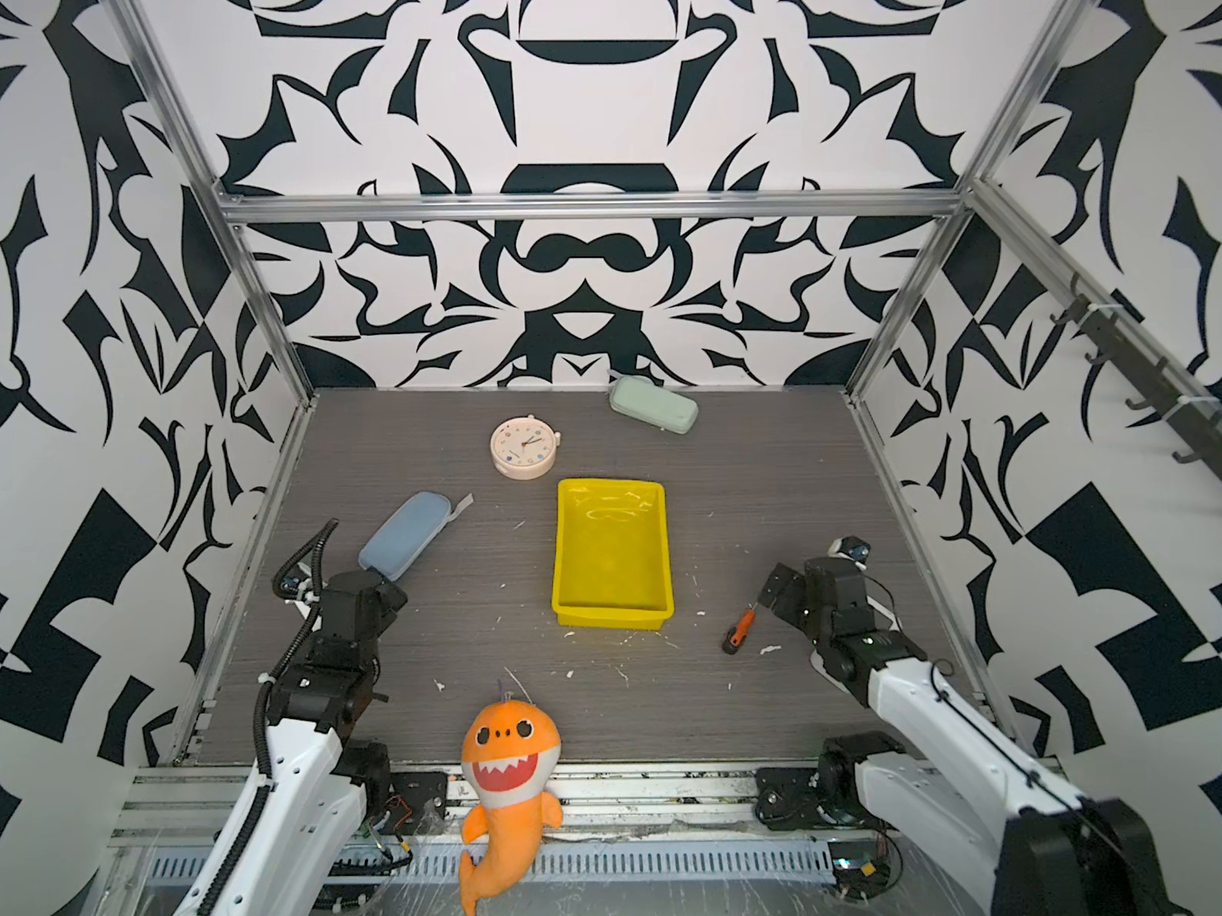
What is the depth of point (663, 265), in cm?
106.1
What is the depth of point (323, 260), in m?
1.047
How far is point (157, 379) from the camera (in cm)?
83.5
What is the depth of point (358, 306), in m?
1.120
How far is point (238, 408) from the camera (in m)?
1.043
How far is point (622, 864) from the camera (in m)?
0.712
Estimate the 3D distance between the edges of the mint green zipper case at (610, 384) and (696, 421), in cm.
19.6
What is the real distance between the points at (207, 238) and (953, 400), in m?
1.285
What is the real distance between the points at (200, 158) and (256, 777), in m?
0.870
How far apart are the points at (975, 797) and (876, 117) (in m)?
0.880
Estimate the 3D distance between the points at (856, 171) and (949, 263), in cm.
24.9
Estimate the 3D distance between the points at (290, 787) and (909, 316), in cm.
121.3
